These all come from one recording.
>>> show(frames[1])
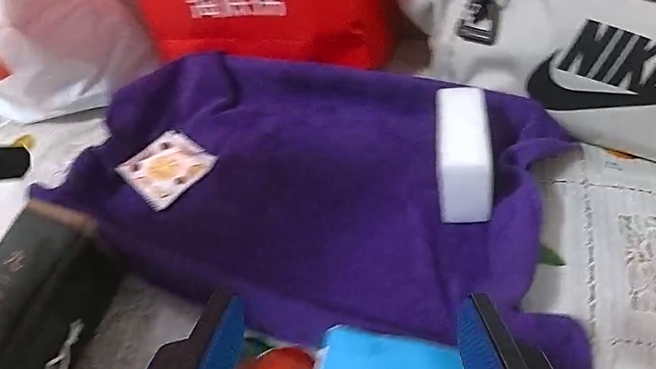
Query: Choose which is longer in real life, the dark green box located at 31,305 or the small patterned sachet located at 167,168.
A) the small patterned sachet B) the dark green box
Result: B
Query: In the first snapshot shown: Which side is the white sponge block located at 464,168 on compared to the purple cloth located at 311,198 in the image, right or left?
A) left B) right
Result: B
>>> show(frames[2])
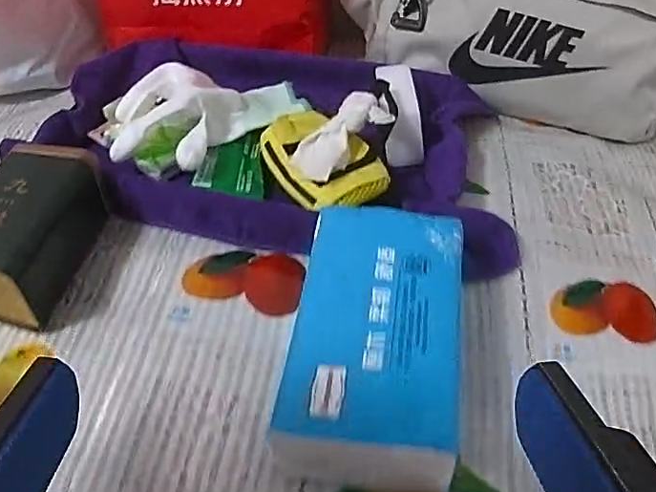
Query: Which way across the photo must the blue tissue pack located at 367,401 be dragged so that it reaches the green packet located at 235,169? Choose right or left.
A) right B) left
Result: B
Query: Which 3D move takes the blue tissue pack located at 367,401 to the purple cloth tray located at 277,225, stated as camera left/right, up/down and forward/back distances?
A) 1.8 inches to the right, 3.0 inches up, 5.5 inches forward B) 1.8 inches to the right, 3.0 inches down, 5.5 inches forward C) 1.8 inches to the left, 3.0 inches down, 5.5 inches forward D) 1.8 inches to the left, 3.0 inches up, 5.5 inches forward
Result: D
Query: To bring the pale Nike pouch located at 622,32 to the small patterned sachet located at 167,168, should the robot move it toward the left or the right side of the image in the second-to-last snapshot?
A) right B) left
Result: B
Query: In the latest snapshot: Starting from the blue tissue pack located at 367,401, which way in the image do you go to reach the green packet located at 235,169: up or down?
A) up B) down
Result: A
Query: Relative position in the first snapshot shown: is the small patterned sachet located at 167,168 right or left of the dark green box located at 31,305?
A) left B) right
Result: B
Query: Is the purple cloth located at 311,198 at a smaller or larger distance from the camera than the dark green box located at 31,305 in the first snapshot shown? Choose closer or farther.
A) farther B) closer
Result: A
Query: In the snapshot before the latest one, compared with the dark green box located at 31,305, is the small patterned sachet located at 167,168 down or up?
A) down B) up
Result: B
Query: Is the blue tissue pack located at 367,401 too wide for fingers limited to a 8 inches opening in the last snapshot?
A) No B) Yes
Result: A
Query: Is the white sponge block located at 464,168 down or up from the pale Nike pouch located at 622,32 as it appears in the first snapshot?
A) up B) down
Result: B
